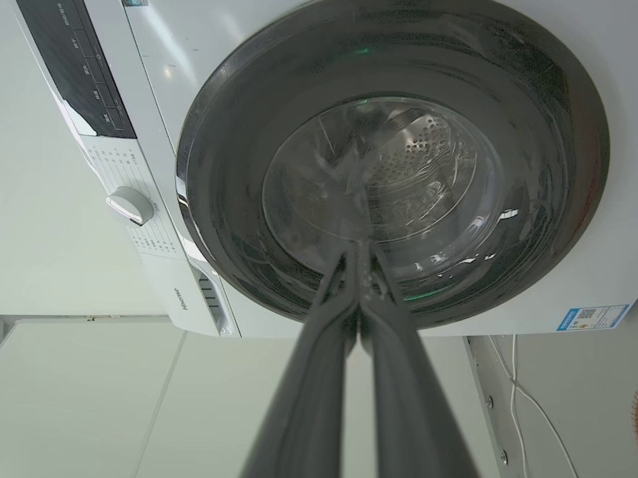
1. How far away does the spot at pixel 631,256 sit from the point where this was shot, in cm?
48.7
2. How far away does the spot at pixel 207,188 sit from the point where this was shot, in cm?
39.9
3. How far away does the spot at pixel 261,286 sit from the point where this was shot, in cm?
51.7
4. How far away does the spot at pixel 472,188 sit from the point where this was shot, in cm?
43.3
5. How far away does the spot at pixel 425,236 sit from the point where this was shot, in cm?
51.4
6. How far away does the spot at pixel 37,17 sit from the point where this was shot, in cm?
37.2
